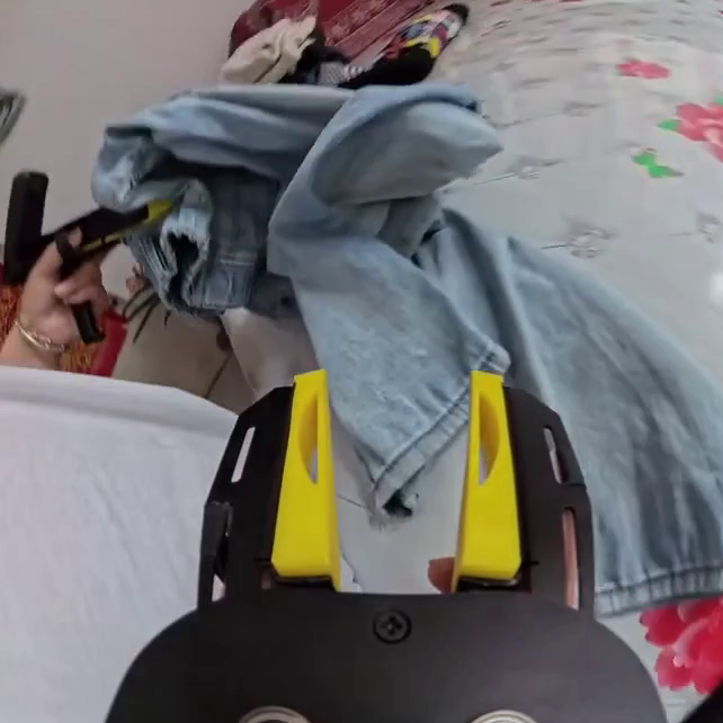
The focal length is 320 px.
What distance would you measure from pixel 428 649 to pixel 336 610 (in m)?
0.017

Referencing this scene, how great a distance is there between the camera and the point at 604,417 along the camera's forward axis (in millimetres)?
144

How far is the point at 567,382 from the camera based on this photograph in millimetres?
166

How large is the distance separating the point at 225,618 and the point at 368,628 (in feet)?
0.085

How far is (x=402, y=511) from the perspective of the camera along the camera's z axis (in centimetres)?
20.3

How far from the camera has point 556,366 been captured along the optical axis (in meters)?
0.174

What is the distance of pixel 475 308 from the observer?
21.9cm

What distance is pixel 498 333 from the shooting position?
0.204 meters

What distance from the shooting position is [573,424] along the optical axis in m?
0.154

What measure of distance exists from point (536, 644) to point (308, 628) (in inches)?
1.55

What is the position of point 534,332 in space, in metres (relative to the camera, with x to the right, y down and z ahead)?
(0.113, -0.020, 0.189)

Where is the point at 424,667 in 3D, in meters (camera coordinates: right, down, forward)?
(0.009, 0.048, 0.035)

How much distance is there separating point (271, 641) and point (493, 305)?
0.220 metres

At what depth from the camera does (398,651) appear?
3.8cm

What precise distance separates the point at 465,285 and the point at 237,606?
0.768 feet

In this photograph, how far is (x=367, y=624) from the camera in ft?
0.137

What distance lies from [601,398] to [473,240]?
0.505 feet

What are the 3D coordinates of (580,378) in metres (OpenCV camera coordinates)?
(0.130, 0.009, 0.162)
